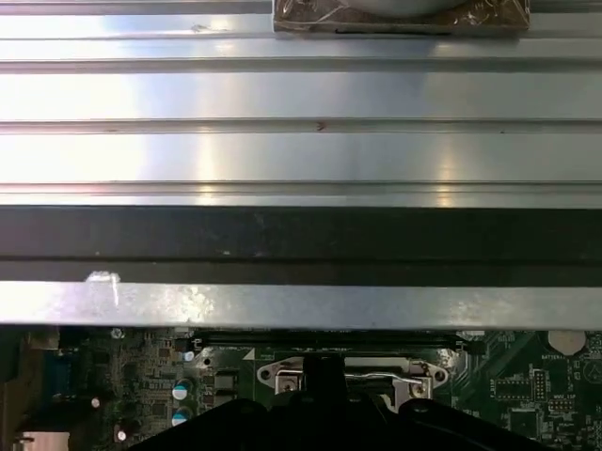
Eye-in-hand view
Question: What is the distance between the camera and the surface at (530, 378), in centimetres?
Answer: It's roughly 20.0 cm from the lens.

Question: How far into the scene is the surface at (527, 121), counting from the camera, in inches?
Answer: Estimated at 9.3 in.

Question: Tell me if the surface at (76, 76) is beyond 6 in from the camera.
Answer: Yes.

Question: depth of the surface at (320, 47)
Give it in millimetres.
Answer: It's roughly 237 mm from the lens.

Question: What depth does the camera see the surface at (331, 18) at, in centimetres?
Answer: Its depth is about 22.7 cm.

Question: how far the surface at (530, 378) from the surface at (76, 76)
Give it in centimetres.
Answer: The distance is about 32.5 cm.

